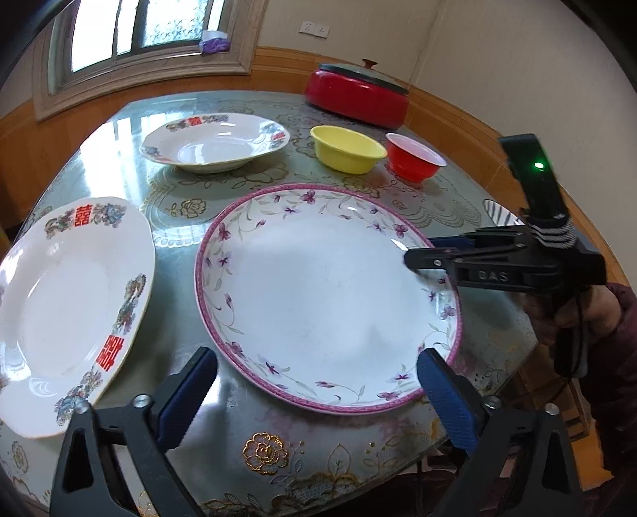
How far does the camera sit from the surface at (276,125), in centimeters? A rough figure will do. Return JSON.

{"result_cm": 31}

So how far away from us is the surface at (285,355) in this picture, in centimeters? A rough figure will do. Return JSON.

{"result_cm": 15}

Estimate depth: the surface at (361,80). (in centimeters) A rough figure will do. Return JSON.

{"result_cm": 49}

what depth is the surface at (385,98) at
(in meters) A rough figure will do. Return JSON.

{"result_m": 0.52}

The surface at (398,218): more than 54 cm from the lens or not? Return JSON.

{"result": false}

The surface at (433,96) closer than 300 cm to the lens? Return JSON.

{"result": true}

